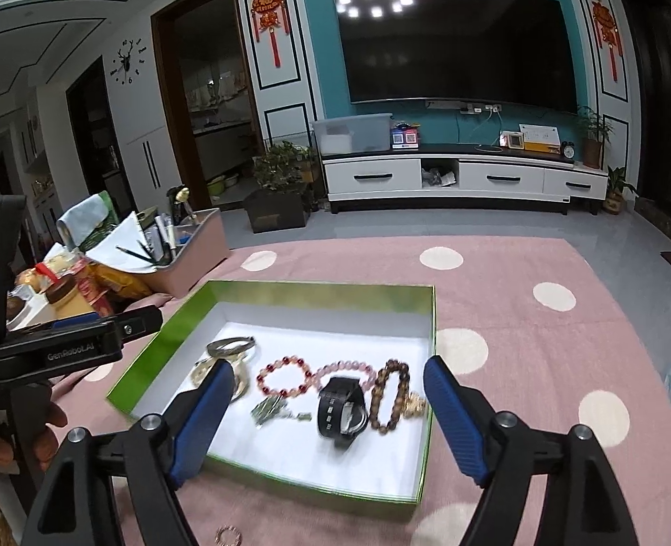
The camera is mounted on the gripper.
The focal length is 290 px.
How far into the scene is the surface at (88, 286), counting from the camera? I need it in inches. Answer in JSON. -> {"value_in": 15.0}
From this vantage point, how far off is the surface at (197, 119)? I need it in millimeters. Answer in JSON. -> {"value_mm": 3206}
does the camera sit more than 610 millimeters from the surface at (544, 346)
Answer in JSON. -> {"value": false}
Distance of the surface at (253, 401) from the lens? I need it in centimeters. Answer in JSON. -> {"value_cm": 27.3}
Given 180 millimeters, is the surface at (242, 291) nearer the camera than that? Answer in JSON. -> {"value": false}
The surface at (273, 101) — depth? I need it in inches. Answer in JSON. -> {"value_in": 72.9}
